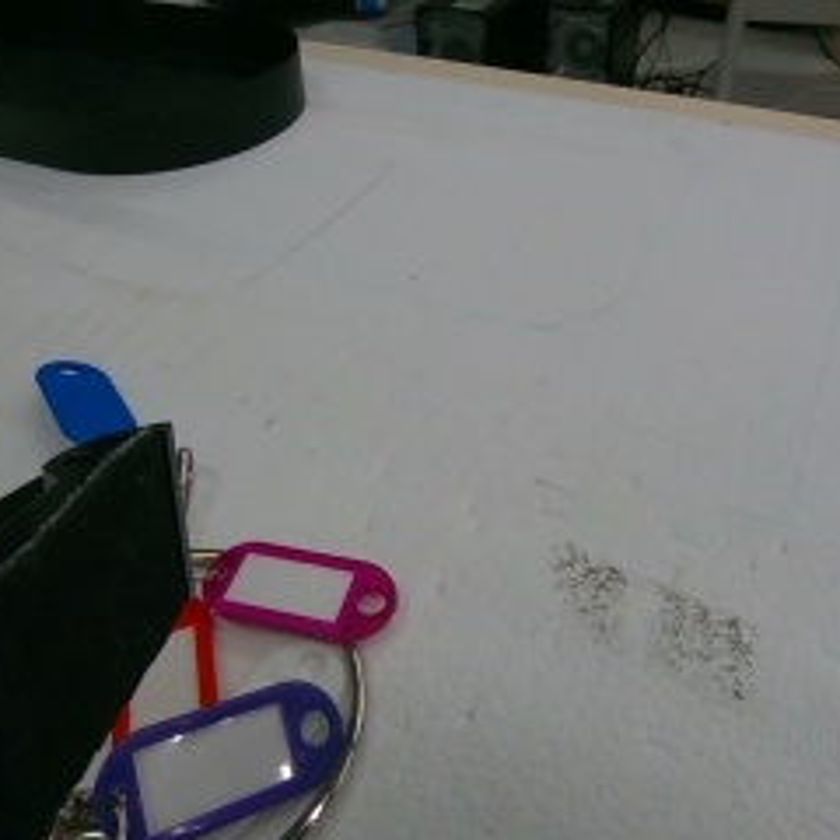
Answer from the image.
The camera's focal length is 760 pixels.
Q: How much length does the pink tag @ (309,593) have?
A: 1.8 inches.
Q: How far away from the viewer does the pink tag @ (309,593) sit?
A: 7.3 inches.
